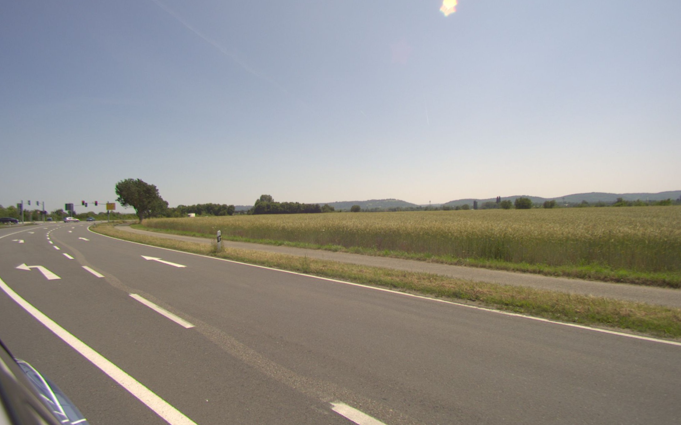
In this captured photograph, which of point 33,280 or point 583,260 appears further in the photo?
point 583,260

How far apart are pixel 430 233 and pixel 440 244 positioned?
2.02 feet

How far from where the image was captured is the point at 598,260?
1099 cm

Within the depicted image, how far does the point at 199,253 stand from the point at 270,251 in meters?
3.38

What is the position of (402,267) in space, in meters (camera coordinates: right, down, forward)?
(1.98, 1.71, 11.48)

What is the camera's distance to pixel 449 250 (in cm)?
1449

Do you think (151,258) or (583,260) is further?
(151,258)

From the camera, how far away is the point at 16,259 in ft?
45.7

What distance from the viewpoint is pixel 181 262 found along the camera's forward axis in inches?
502

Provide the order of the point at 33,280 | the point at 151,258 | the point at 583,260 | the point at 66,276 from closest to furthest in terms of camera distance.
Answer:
the point at 33,280, the point at 66,276, the point at 583,260, the point at 151,258

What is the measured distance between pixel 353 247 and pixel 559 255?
9.35 meters

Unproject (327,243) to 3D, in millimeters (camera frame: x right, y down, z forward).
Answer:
(-728, 1685, 19874)

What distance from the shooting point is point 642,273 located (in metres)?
9.13

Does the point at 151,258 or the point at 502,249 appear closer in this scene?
the point at 502,249

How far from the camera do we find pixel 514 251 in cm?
1267

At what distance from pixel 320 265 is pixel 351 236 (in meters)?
8.29

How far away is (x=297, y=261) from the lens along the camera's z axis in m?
12.5

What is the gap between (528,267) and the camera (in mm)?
10535

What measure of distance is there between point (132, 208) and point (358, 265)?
7837cm

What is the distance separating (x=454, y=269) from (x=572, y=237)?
14.1ft

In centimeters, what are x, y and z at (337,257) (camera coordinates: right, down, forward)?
(-11, 179, 1470)

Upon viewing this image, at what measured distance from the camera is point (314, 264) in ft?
36.0

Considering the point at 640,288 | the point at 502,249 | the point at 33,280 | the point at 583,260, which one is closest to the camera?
the point at 640,288
